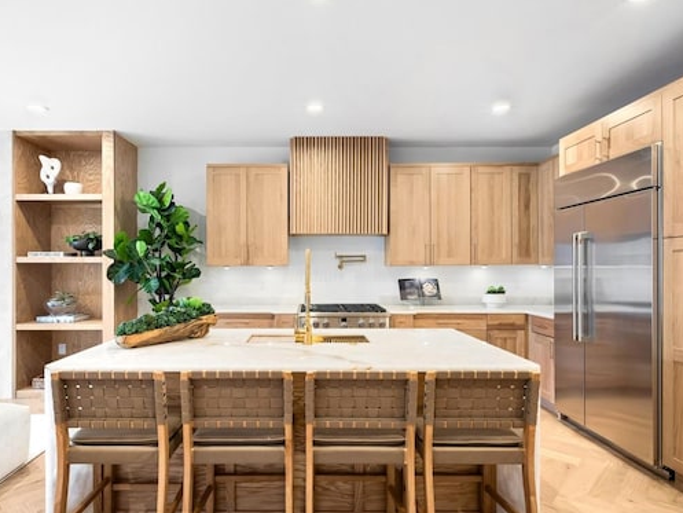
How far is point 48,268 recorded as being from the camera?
4.64m

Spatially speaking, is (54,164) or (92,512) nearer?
(92,512)

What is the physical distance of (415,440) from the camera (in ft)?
6.25

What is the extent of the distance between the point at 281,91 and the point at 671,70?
2.71m

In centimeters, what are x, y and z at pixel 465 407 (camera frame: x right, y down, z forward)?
(50, 62, 183)

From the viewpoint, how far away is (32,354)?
4.33m

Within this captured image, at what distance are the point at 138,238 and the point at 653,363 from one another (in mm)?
4216

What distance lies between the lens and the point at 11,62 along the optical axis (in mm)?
2735

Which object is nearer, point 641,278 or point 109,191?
point 641,278

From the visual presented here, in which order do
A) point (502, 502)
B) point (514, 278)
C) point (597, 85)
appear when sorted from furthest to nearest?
point (514, 278) > point (597, 85) > point (502, 502)

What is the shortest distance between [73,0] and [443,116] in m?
2.94

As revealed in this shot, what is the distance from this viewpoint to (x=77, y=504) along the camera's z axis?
194 centimetres

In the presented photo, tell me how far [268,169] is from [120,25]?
90.5 inches

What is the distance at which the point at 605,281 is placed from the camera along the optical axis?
3235mm

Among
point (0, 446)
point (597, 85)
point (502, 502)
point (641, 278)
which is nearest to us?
point (502, 502)

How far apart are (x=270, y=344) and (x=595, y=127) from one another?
295cm

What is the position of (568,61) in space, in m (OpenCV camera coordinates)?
(1.46, -1.27, 3.03)

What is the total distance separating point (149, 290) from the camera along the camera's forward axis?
4.25 m

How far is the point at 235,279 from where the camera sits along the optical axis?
492 centimetres

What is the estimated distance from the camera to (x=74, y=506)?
1927 millimetres

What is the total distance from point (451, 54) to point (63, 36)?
91.7 inches

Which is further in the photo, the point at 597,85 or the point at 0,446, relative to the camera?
the point at 597,85

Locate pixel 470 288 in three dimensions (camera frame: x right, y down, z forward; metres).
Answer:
(1.45, 0.36, 5.13)
